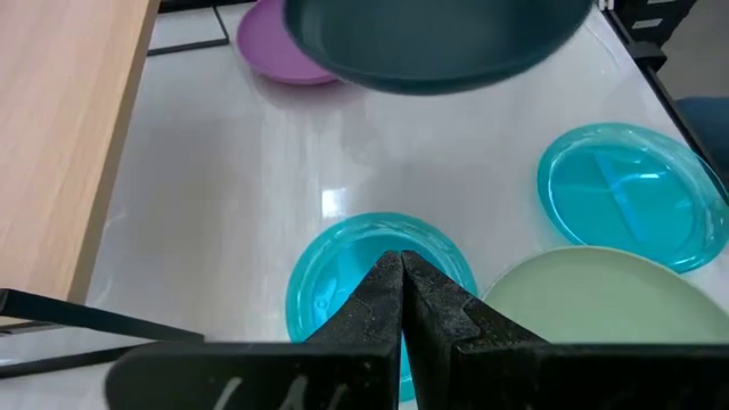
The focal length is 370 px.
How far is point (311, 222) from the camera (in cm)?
34.3
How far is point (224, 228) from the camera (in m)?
0.35
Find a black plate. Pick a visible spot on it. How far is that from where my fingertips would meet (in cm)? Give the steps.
Where the fingertips would meet: pixel (401, 273), depth ≈ 11.0 cm
Black plate: pixel (401, 46), depth ≈ 22.3 cm
Ahead = object depth - fingertip depth = 22.3 - 11.0 = 11.3 cm
Right of the fingertips ≈ 1.1 cm
Down from the fingertips ≈ -11.8 cm
Straight-line distance = √(ahead² + right² + down²) = √(11.3² + 1.1² + (-11.8)²) = 16.4 cm
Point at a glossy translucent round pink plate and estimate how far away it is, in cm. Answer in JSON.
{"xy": [275, 57], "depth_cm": 44.7}
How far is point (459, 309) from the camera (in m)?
0.07
